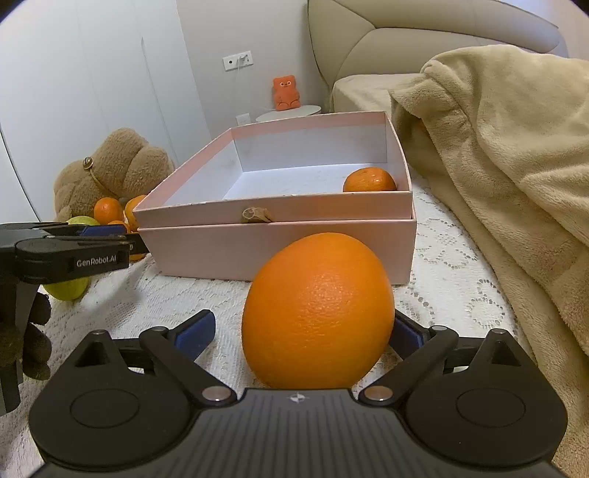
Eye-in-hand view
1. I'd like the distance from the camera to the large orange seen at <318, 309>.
Approximately 9.0 centimetres
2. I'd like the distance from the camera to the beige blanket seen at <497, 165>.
Approximately 16.0 centimetres
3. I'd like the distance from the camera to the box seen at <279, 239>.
Approximately 15.1 centimetres
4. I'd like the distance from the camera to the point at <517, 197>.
Approximately 14.5 centimetres
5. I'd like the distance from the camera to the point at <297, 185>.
Approximately 30.3 centimetres
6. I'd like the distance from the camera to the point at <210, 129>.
Approximately 155.6 centimetres
